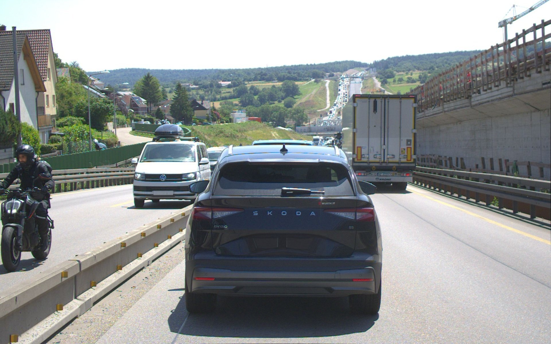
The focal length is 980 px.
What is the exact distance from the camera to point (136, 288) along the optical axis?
11202 mm

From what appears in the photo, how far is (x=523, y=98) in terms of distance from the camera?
38.5 m

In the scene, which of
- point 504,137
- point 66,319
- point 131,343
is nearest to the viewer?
point 131,343

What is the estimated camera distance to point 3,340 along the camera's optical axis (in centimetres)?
673

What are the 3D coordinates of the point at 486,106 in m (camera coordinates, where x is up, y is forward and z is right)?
(2.93, 46.55, 10.06)

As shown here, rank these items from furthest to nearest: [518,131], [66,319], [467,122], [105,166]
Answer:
[467,122]
[105,166]
[518,131]
[66,319]

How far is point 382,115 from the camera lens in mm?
39660

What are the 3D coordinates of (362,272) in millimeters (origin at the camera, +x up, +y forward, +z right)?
(-857, 8146, 735)

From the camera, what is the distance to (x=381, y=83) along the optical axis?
39688 millimetres

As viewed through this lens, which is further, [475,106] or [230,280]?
[475,106]

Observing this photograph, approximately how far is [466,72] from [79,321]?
146ft

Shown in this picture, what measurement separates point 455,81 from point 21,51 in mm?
37975

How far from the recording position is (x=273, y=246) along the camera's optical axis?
8229mm

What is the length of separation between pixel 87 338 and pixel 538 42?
2957 centimetres

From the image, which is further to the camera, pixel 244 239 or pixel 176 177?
pixel 176 177

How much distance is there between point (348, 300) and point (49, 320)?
2500 millimetres

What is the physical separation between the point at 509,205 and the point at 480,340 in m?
20.2

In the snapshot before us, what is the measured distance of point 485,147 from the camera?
52696mm

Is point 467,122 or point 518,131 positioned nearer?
point 518,131

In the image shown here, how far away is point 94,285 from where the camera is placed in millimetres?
9870

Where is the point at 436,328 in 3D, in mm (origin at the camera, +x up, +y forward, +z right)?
(-1411, 8713, 1445)

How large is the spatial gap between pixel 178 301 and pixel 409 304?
94.2 inches

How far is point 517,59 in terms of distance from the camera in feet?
123
